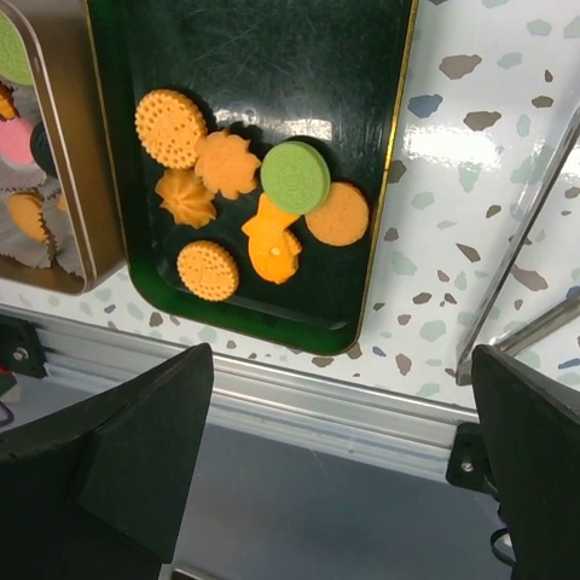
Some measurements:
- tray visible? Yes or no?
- Yes.
